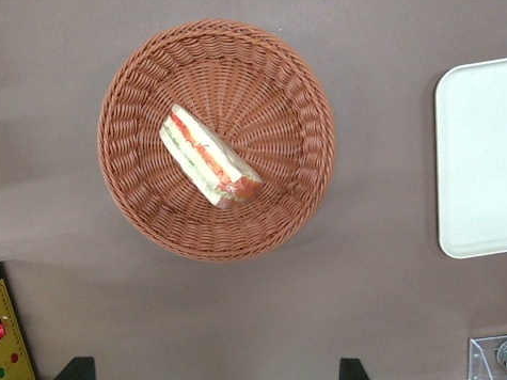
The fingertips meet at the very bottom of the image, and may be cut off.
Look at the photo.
### By how much should the gripper move forward to bring its tips level with the round reddish-brown wicker basket seen at (137, 184), in mm?
406 mm

### By how much should the gripper move forward to bring its tips level with the sandwich seen at (208, 157), in mm?
323 mm

### sideways move needed to align with the round reddish-brown wicker basket seen at (137, 184), in mm?
139 mm to the left

### Gripper-to-sandwich seen at (208, 157) alignment offset, please. Give it in mm.
35 mm to the left, then 84 mm up

### As seen by the hand camera, should the hand move up or down to line up on the round reddish-brown wicker basket seen at (137, 184)?
Up

